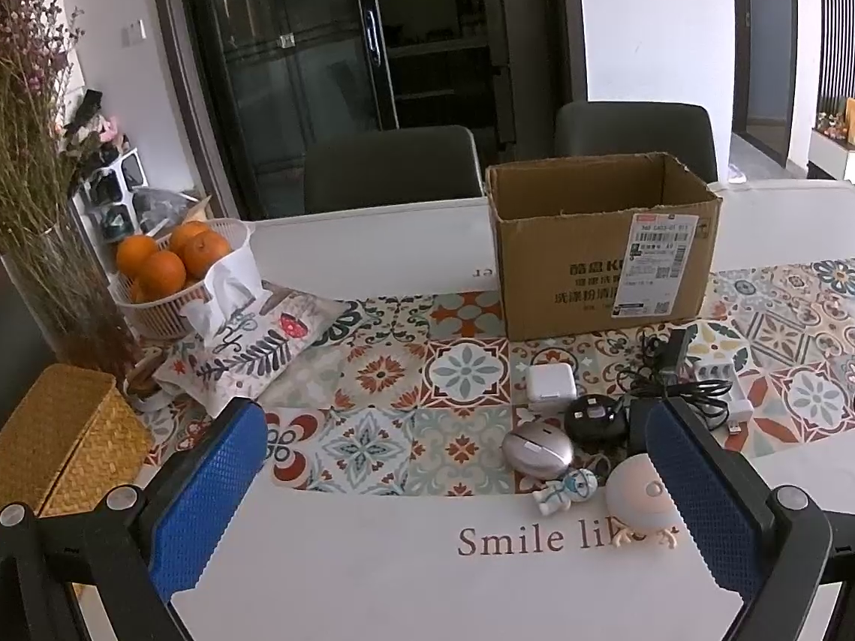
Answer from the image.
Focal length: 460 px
### Smaller in real life: the white charger cube at (x=551, y=382) or the cardboard box at (x=609, y=284)?
the white charger cube

### In this photo, which way must the white charger cube at (x=551, y=382) travel vertically to reach the cardboard box at (x=609, y=284): up or down?
up

